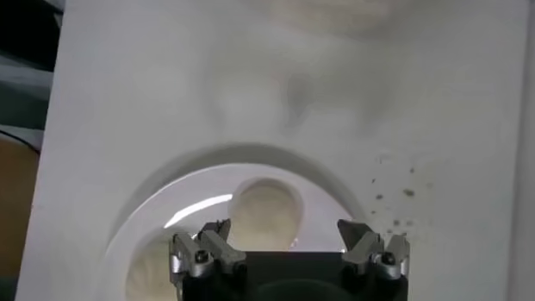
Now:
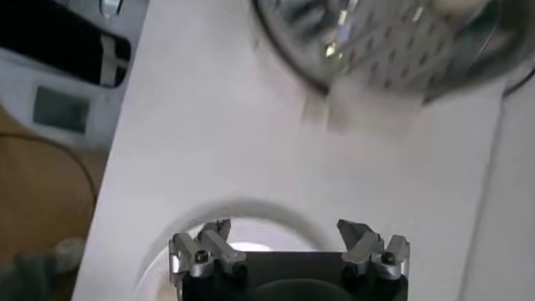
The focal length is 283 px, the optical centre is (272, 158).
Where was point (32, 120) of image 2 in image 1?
out of view
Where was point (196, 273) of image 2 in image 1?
on the gripper
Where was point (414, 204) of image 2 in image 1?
[441, 135]
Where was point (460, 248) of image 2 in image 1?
[501, 184]
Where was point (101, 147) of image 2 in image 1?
hidden
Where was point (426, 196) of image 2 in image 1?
[454, 124]
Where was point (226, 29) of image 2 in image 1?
out of view
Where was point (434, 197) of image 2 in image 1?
[464, 124]
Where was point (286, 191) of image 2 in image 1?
[285, 129]
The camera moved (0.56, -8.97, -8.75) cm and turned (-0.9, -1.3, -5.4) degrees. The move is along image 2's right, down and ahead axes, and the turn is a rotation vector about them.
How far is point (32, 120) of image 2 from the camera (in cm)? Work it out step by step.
In image 1: out of view, so can't triangulate
Depth by eye ≈ 89.0 cm
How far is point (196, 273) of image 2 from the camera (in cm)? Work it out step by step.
In image 1: it moves with the camera, so can't triangulate
Depth by eye ≈ 14.3 cm
